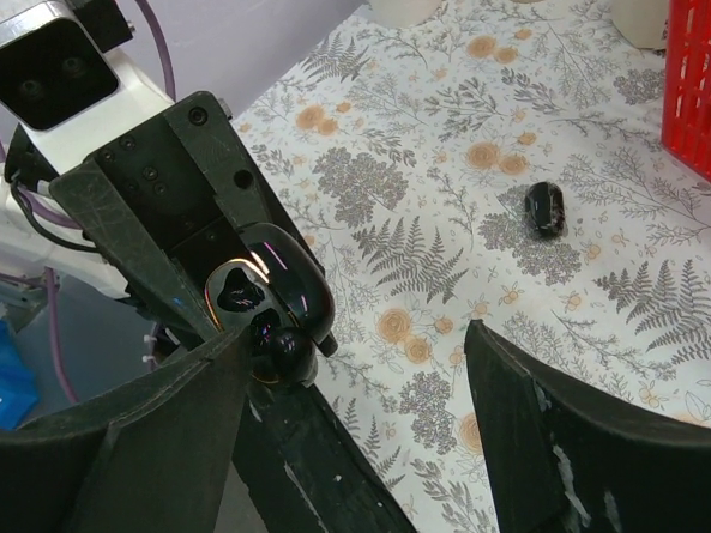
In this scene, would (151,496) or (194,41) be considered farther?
(194,41)

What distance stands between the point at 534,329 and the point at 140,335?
0.529 m

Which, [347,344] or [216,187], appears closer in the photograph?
[216,187]

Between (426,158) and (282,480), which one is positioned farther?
(426,158)

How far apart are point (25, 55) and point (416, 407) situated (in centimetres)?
43.1

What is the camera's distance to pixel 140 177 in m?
0.206

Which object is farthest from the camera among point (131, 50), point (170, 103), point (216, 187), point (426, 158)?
point (131, 50)

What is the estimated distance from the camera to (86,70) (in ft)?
0.630

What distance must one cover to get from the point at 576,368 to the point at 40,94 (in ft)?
1.509

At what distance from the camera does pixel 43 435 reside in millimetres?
61

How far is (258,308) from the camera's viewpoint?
0.549 ft

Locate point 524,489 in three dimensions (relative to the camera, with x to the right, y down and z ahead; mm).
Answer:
(35, 46, 96)

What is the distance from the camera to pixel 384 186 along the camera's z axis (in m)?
0.618

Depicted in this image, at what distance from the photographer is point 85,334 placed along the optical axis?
71.8 centimetres

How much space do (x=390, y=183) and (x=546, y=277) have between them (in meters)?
0.232

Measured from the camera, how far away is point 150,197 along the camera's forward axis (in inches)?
8.22

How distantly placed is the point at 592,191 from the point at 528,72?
0.197 metres

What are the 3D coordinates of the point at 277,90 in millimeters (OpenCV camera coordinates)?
(-127, -288, 774)

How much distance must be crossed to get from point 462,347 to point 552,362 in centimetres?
9.0

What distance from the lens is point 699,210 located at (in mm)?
464

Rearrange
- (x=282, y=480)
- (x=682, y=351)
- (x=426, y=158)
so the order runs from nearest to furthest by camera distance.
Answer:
(x=682, y=351)
(x=282, y=480)
(x=426, y=158)

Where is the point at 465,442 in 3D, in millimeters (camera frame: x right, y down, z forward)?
(109, 174, 460)

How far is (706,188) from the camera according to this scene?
470 millimetres
